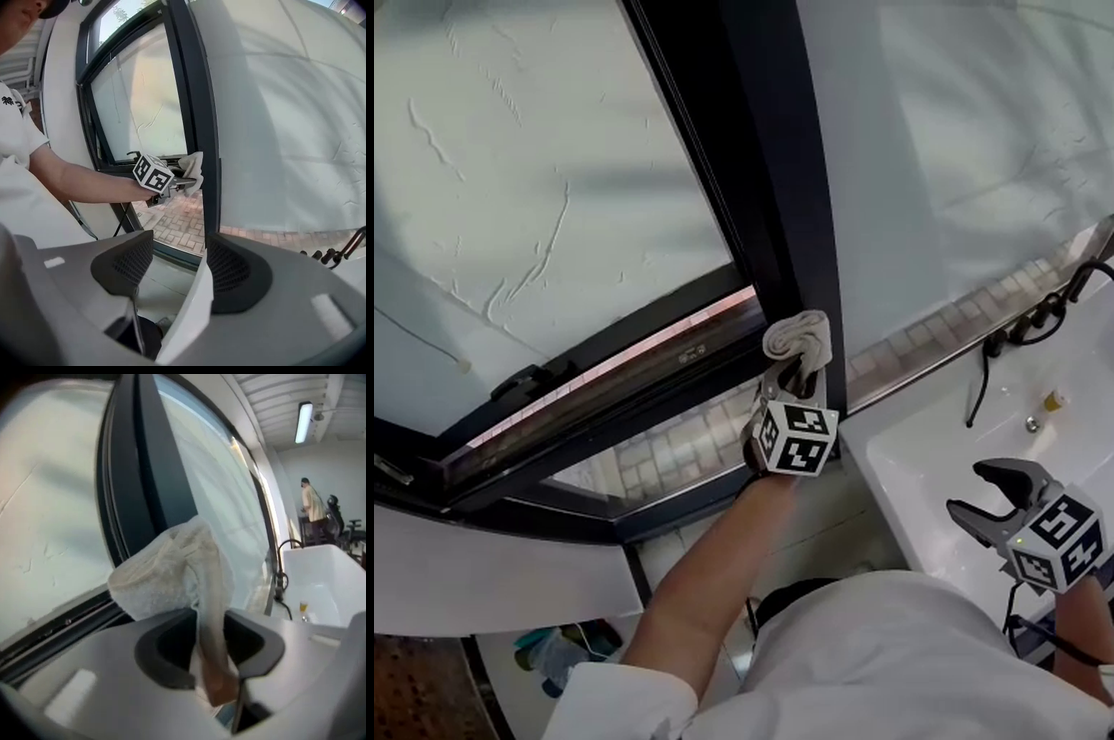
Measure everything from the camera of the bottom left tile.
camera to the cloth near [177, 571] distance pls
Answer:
~9.8 centimeters
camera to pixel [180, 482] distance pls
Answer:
~13.0 centimeters
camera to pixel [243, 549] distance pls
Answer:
~51.3 centimeters
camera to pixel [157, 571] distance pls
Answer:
~9.5 centimeters
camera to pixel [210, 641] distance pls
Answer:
~8.3 centimeters
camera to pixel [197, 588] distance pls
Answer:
~9.5 centimeters
